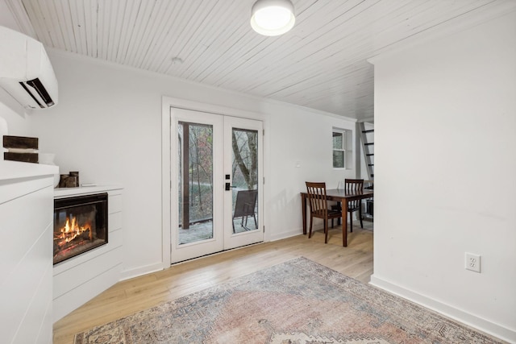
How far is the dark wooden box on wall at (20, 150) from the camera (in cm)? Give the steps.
Endpoints: (2, 146), (38, 146)
Physical size ≈ 18.9 cm
Size in the image = 38 − 2 = 36 px
Focal length ≈ 240 px
Distance from the camera = focal length × physical size / size in the image = 240 × 18.9 / 36 = 126.0 cm
